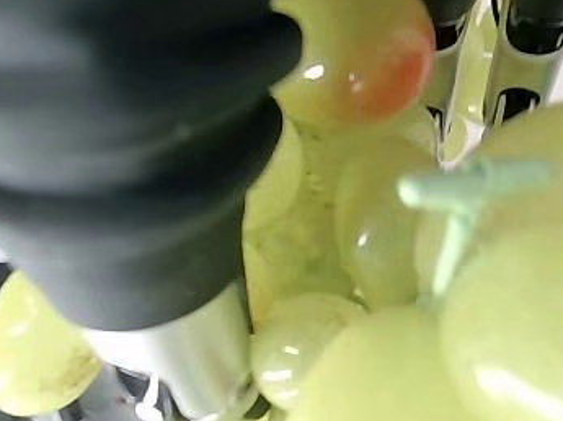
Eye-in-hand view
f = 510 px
Work out how far pixel (511, 229) is from the camera's viewpoint. A rough figure will do.
Answer: About 3 in.
i need the depth for pixel (531, 77)
A rough figure will do.
Answer: About 5 in.
Depth check: is pixel (273, 245) in front of pixel (165, 253) from the camera's point of view?
Answer: No.
Camera-wise, pixel (82, 260) or pixel (381, 26), which is closer?
Answer: Pixel (82, 260).
From this vantage point, how far off is pixel (226, 340)? A rough figure will do.
Answer: About 3 in.
